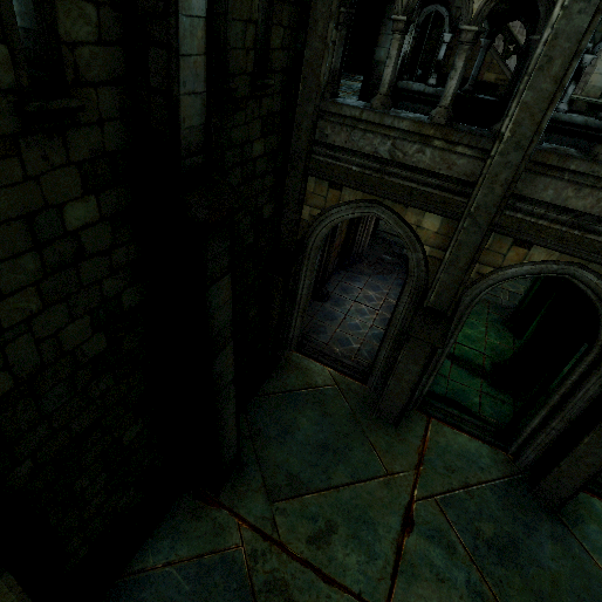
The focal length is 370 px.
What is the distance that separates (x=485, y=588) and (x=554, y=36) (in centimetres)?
801

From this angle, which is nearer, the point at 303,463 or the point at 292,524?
the point at 292,524

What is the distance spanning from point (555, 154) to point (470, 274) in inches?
82.1

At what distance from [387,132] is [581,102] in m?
16.9

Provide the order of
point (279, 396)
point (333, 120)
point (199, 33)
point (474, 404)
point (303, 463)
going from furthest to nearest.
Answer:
point (474, 404) → point (279, 396) → point (303, 463) → point (333, 120) → point (199, 33)

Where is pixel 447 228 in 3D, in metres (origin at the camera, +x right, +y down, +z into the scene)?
(2.47, -1.25, 6.43)

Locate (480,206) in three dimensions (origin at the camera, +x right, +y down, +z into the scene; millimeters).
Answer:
(2732, -1467, 5803)

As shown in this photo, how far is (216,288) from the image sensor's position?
180 inches

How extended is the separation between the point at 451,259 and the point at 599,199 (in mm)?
2053

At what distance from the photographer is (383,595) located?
242 inches

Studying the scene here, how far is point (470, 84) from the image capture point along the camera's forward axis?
9.89 m

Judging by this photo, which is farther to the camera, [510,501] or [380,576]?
[510,501]

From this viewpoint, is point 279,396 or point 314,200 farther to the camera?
point 279,396

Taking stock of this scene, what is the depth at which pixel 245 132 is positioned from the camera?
17.3 ft

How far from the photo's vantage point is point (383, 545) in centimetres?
669

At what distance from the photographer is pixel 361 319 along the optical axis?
38.2ft

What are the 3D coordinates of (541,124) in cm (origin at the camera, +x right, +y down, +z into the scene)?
(314, -233, 495)

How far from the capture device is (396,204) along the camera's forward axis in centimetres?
658

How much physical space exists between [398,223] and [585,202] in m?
2.62

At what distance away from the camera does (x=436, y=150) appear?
19.2ft

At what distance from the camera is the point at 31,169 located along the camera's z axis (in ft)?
9.11

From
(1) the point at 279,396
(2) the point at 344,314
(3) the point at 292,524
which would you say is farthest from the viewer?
(2) the point at 344,314

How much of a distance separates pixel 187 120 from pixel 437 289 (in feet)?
16.7
